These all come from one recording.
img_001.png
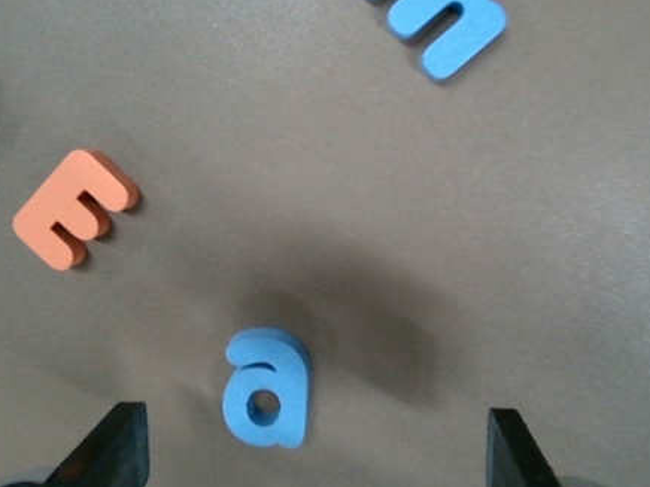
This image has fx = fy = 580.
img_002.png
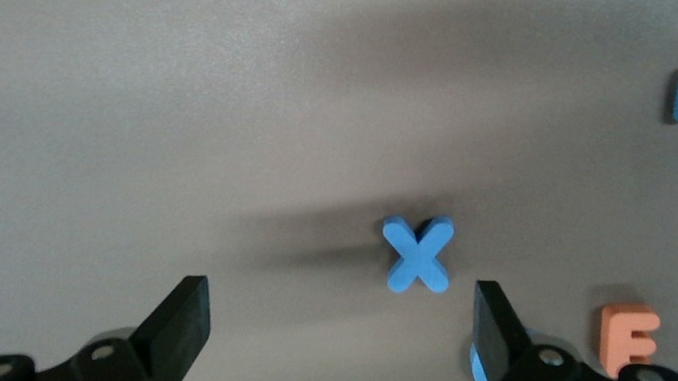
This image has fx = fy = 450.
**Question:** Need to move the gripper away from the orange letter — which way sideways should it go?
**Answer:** left

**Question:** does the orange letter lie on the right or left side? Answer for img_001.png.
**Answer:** left

